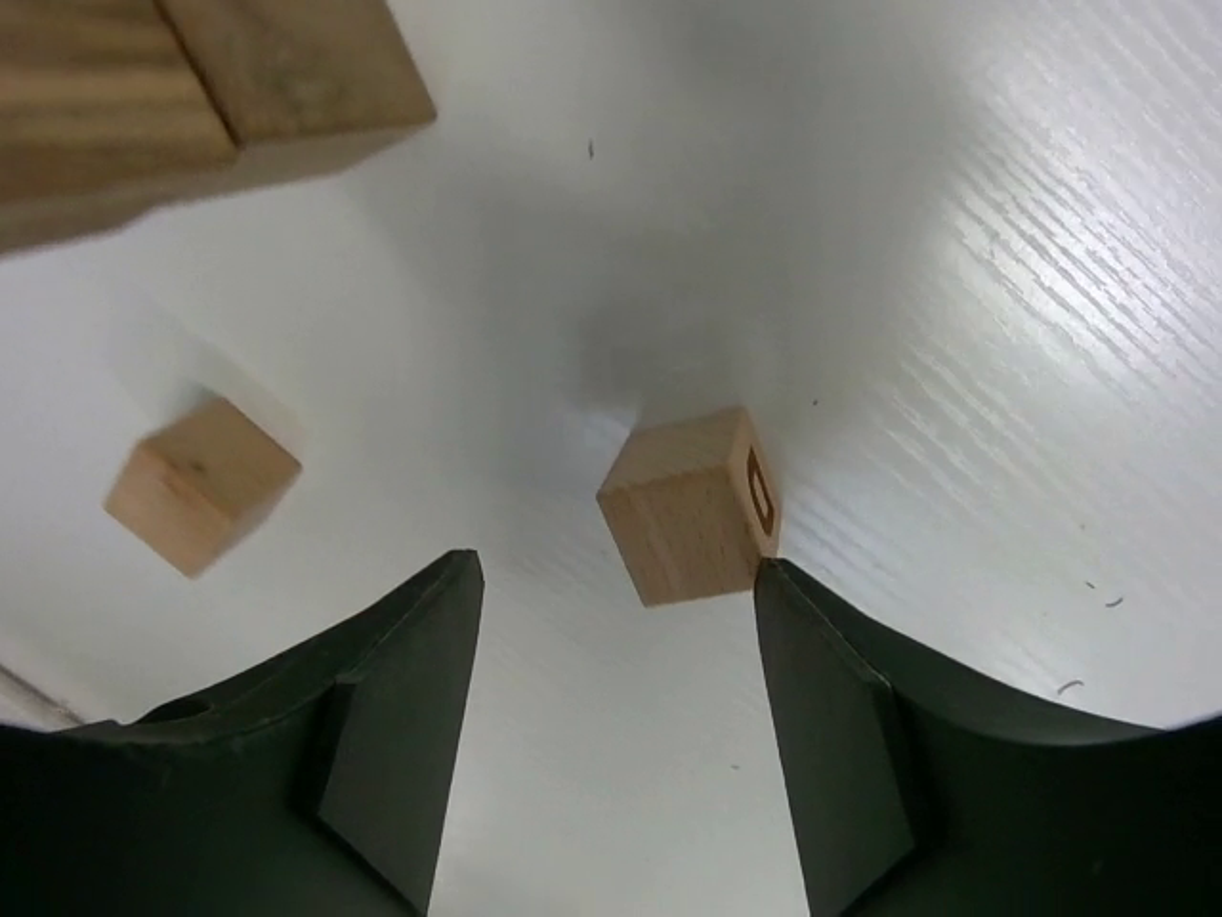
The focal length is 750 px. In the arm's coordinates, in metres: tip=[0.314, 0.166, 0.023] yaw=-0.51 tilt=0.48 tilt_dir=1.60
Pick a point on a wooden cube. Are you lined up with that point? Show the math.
Wooden cube: pixel (690, 497)
Where the gripper would land: (623, 549)
Error right in the image ≈ 0.013 m
Error up in the image ≈ 0.013 m
Image right, in the arm's axes = (cos(yaw), sin(yaw)) = (cos(-0.51), sin(-0.51)) = (0.873, -0.488)
Image up, in the arm's axes = (-sin(yaw), cos(yaw)) = (0.488, 0.873)
Move = error right × image right + error up × image up = 0.013 × (0.873, -0.488) + 0.013 × (0.488, 0.873) = (0.018, 0.005) m
Goal = tip + move = (0.314, 0.166) + (0.018, 0.005) = (0.332, 0.171) m
Distance to move = √(0.018² + 0.005²) = 0.019 m
Lined up (within 0.02 m)? 0.019 < 0.02, so yes
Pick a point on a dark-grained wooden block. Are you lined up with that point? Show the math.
Dark-grained wooden block: pixel (316, 85)
Where the gripper would land: (623, 549)
Error right in the image ≈ -0.050 m
Error up in the image ≈ 0.087 m
Image right, in the arm's axes = (cos(yaw), sin(yaw)) = (cos(-0.51), sin(-0.51)) = (0.873, -0.488)
Image up, in the arm's axes = (-sin(yaw), cos(yaw)) = (0.488, 0.873)
Move = error right × image right + error up × image up = -0.050 × (0.873, -0.488) + 0.087 × (0.488, 0.873) = (-0.001, 0.100) m
Goal = tip + move = (0.314, 0.166) + (-0.001, 0.100) = (0.313, 0.266) m
Distance to move = √((-0.001)² + 0.100²) = 0.100 m
Lined up (within 0.02 m)? 0.100 ≥ 0.02, so no
